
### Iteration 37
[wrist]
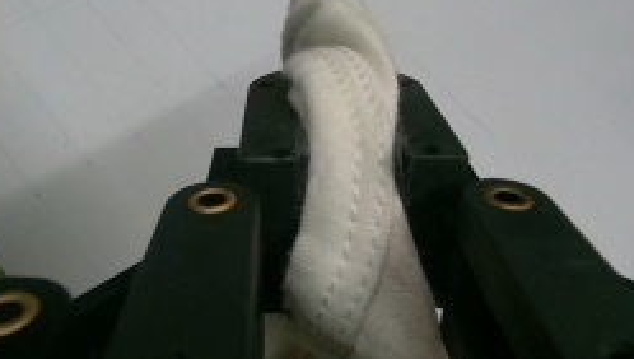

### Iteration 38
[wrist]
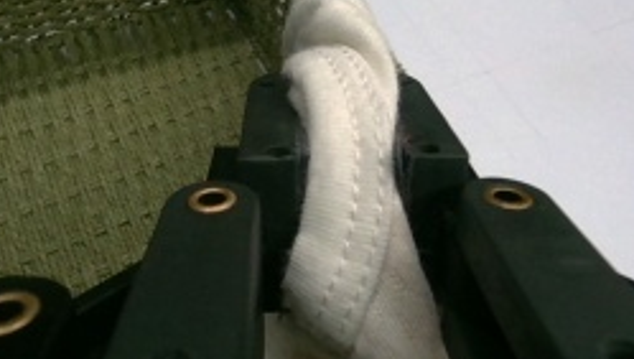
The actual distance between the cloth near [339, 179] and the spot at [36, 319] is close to 49mm.
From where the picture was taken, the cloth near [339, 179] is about 91mm away.
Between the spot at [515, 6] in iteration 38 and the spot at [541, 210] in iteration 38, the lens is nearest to the spot at [541, 210] in iteration 38.
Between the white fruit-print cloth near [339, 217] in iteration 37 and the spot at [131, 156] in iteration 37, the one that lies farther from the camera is the spot at [131, 156] in iteration 37.
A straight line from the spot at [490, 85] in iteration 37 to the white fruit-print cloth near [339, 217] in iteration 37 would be 323mm long.
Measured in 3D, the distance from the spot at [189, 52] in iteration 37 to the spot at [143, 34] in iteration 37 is 30mm.
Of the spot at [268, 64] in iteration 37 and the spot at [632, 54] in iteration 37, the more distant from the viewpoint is the spot at [632, 54] in iteration 37.
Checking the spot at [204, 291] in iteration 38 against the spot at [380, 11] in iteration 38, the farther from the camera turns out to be the spot at [380, 11] in iteration 38.
